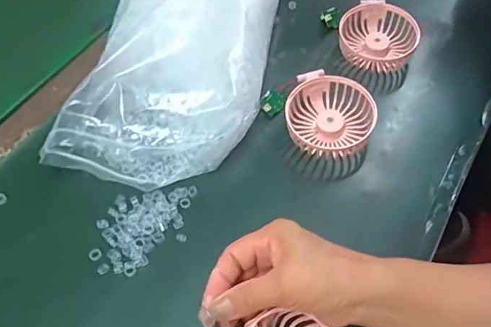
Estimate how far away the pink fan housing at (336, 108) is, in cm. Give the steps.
Edge pixels: (284, 111), (377, 111)
Actual size ≈ 9.5 cm
Size in pixels = 377 − 284 = 93 px
Focal length ≈ 460 px
Distance from the camera = focal length × actual size / size in pixels = 460 × 9.5 / 93 = 47.0 cm
